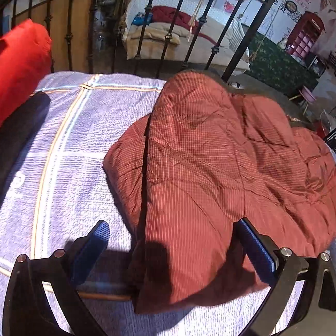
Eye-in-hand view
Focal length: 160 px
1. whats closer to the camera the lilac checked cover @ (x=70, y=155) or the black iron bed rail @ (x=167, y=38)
lilac checked cover
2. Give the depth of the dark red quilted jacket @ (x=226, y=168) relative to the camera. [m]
0.142
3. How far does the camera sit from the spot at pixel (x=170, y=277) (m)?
0.084
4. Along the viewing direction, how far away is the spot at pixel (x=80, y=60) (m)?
0.591
